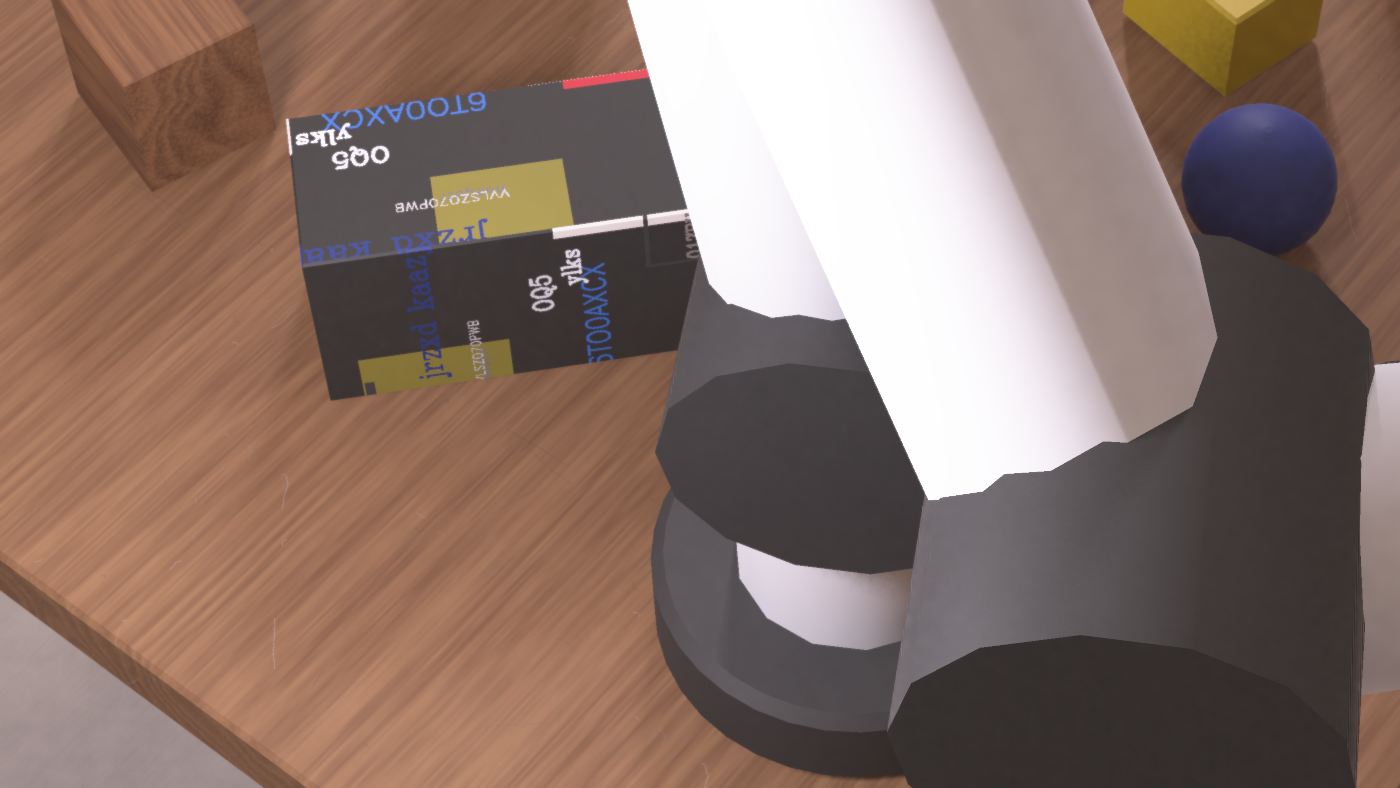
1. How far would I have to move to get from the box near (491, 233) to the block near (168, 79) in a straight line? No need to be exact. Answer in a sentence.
The box near (491, 233) and the block near (168, 79) are 149 millimeters apart.
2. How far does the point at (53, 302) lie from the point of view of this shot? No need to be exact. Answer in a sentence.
The distance from the camera to the point at (53, 302) is 1053 millimeters.
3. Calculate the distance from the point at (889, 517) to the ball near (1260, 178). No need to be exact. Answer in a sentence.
The actual distance between the point at (889, 517) and the ball near (1260, 178) is close to 245 millimeters.
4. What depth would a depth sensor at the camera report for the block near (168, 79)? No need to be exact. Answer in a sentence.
Measured from the camera, the block near (168, 79) is 1046 millimeters away.
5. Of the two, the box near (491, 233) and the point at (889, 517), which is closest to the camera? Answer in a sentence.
Of the two, the box near (491, 233) and the point at (889, 517), the one nearest the camera is the point at (889, 517).
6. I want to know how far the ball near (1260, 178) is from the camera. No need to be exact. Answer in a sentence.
The camera's distance to the ball near (1260, 178) comes out to 1009 millimeters.
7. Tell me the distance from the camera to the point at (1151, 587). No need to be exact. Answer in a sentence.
The distance between the lens and the point at (1151, 587) is 600 millimeters.
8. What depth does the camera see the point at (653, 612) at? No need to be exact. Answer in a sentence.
The picture puts the point at (653, 612) at a depth of 971 millimeters.
